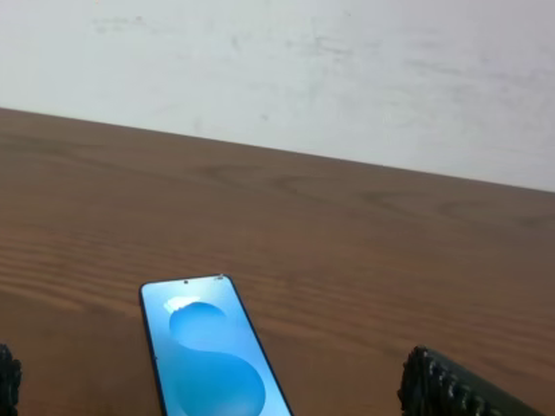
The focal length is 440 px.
Sideways, where's the phone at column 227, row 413 compared to the fingertips? (in centimetres) -> right: 0.9
Along the approach vector, what's the offset from the TCP to the phone? (in centimetres) Leave out the unit. -> 10.6
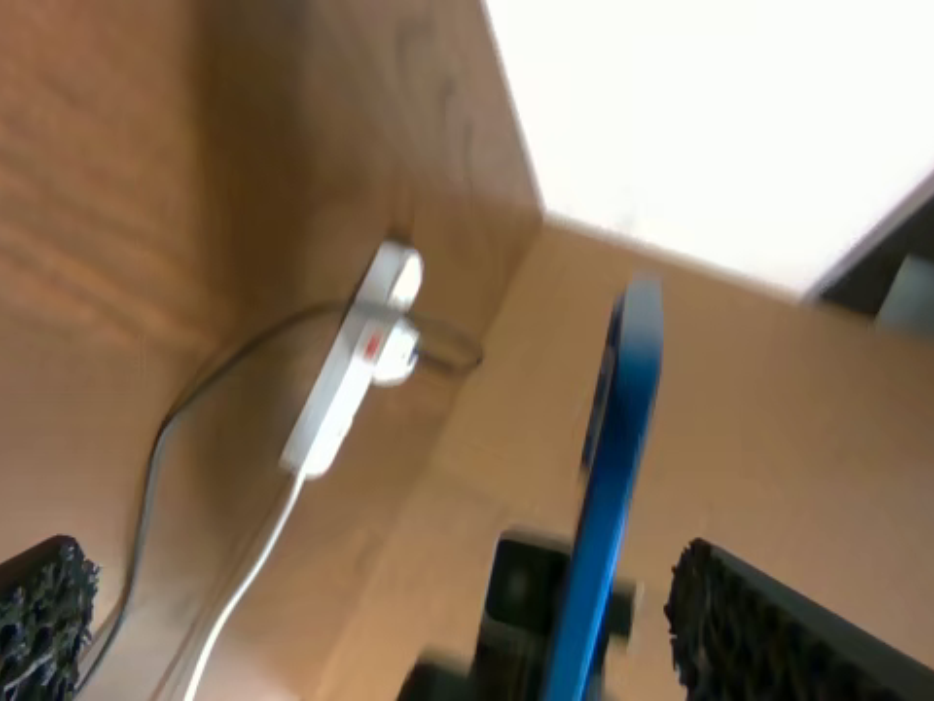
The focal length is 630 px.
Sideways, where's the white adapter compared to the fingertips? (in centimetres) -> left: 1.2
Along the approach vector, what's the offset from the TCP to the white adapter? (in centimetres) Leave out the unit. -> 37.8
